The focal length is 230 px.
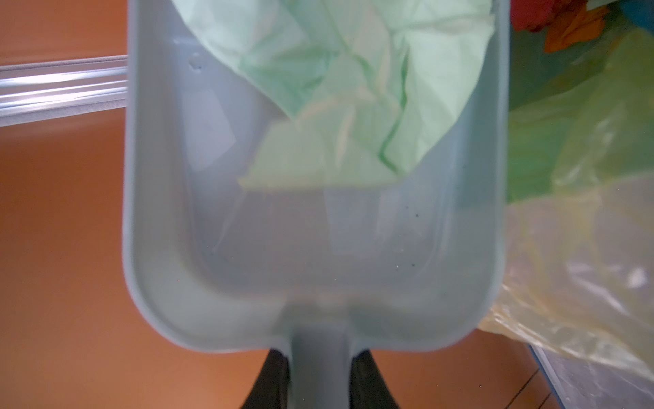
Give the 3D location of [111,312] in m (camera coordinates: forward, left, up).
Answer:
(0.274, 0.249, -0.125)

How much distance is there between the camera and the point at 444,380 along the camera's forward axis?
0.357 m

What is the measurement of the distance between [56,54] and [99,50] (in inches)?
1.71

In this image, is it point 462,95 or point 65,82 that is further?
point 65,82

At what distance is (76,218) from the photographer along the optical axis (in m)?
0.286

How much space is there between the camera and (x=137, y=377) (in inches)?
10.49

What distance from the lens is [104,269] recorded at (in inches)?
11.13

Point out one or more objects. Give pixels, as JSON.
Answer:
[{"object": "bin liner", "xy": [583, 230]}, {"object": "paper scraps", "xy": [353, 89]}, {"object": "dustpan", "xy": [318, 261]}]

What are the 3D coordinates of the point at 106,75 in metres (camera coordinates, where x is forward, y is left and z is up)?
(0.307, 0.286, 0.157)

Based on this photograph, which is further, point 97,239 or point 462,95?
point 97,239

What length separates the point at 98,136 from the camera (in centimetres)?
31.2

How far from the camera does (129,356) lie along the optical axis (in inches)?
10.59

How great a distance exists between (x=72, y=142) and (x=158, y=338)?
0.265m

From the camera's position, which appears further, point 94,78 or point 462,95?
point 94,78

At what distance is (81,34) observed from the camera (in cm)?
28.5

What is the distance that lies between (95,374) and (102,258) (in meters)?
0.119

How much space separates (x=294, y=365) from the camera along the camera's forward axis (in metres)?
0.069

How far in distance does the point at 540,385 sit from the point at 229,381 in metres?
0.488
